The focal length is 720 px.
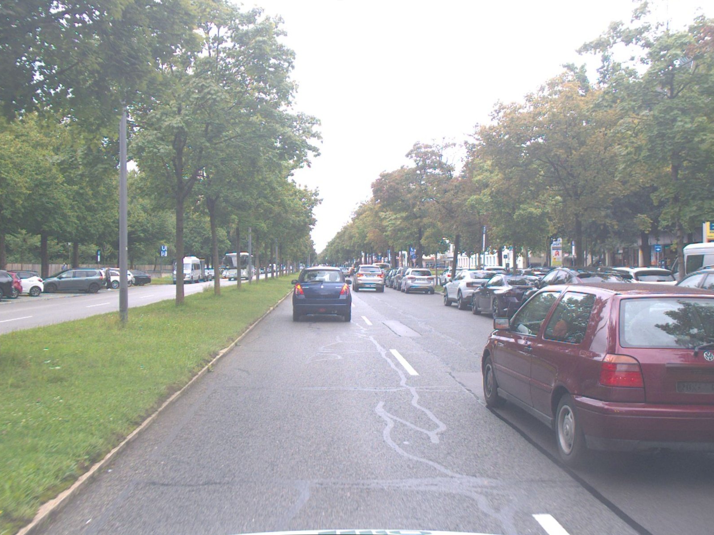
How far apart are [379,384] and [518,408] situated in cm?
240

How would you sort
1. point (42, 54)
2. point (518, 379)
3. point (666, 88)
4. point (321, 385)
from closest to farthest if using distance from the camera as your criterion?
1. point (518, 379)
2. point (42, 54)
3. point (321, 385)
4. point (666, 88)

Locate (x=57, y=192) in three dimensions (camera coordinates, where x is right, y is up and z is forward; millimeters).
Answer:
(-21615, 5152, 51359)

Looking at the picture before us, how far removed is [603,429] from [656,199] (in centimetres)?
1355

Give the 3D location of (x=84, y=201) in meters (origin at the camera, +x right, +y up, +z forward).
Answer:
(-20.53, 4.74, 53.70)

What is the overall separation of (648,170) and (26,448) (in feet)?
54.4

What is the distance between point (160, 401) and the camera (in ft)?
24.4

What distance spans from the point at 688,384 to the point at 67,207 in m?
50.5

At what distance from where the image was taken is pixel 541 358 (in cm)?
647

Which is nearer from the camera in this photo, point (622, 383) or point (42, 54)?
point (622, 383)

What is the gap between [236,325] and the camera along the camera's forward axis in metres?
15.5

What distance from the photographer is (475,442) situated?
21.0 feet

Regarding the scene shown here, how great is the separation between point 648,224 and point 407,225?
35614 millimetres

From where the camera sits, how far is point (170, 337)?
13212 mm

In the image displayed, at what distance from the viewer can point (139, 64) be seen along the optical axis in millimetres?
8265

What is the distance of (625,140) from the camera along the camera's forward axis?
60.3ft

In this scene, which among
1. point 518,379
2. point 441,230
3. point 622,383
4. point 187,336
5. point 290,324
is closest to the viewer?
point 622,383

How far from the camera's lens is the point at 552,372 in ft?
20.3

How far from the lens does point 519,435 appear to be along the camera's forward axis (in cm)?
674

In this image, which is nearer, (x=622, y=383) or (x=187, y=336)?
(x=622, y=383)

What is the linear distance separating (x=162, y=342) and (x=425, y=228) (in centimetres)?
4960

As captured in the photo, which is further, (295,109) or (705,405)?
(295,109)

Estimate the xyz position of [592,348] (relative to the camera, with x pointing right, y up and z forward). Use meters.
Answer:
(1.78, -0.58, 5.49)
